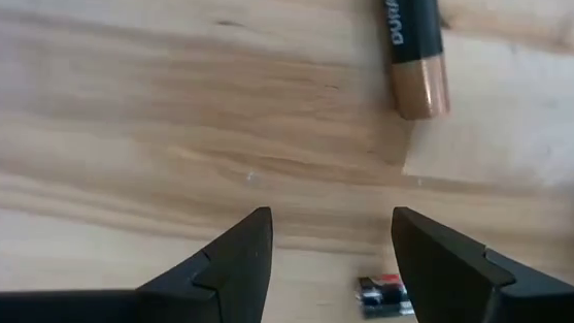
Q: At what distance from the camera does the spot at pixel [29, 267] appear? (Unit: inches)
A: The camera is 4.8 in from the spot at pixel [29, 267].
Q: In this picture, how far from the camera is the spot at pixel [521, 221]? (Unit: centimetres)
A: It's 12.1 cm away.
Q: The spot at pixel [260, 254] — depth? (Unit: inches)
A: Estimated at 3.3 in.
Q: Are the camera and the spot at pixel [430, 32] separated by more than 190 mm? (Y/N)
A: N
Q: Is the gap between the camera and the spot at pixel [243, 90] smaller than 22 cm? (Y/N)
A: Y
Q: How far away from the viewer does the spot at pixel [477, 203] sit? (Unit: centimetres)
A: The spot at pixel [477, 203] sits about 11.9 cm away.
